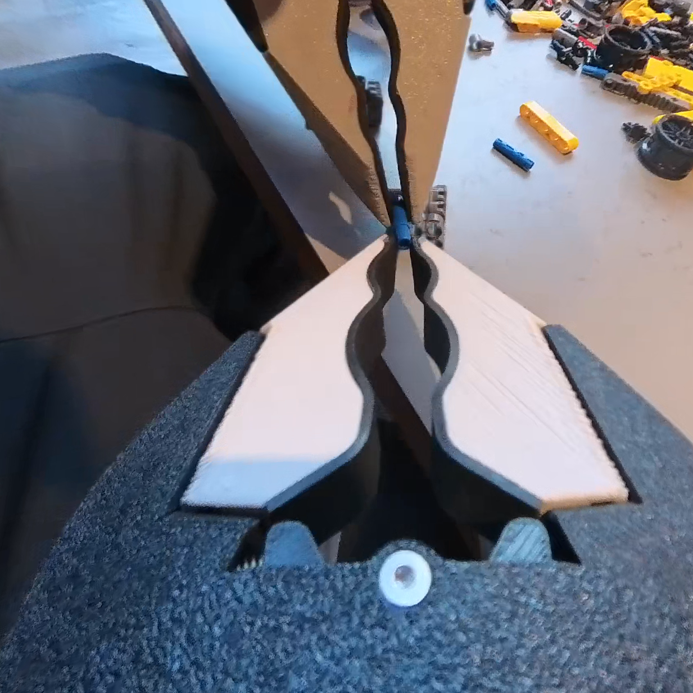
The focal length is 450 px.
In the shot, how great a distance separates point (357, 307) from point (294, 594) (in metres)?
0.060

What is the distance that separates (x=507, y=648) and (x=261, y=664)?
2.5cm

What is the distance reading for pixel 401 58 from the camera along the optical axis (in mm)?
121

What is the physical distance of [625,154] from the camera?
0.730 feet

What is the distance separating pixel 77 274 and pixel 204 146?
5.01 inches

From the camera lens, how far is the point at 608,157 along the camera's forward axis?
0.220 m

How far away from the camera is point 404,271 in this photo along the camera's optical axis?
18.5 centimetres

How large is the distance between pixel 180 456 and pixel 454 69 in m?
0.123

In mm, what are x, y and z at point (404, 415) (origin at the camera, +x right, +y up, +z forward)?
(23, -24, 168)

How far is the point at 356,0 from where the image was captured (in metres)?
0.157

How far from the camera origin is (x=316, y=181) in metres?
0.204

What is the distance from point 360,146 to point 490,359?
8.3cm

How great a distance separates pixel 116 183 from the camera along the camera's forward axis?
0.976ft

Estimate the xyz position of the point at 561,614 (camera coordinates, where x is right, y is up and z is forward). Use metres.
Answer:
(0.024, -0.028, 0.050)

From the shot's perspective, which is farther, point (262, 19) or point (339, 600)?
point (262, 19)

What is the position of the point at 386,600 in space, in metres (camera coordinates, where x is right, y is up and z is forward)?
(0.005, -0.027, 0.054)

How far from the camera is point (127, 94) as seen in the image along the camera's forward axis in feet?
1.074

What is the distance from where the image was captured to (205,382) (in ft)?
0.291

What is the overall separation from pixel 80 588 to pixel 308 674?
0.031 m
